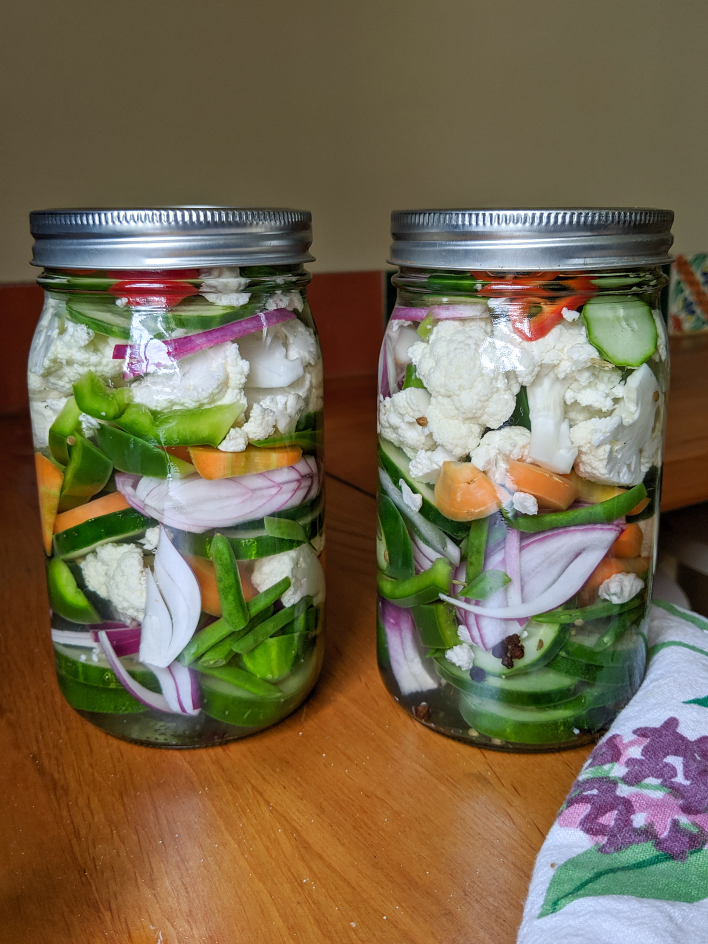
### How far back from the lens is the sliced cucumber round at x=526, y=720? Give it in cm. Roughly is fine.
43

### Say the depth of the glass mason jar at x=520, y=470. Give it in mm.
408

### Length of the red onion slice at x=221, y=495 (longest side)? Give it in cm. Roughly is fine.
6

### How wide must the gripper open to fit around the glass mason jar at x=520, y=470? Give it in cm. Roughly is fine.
9

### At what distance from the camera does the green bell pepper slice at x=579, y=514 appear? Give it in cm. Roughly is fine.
42

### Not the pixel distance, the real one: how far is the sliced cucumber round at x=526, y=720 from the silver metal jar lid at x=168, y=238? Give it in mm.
195

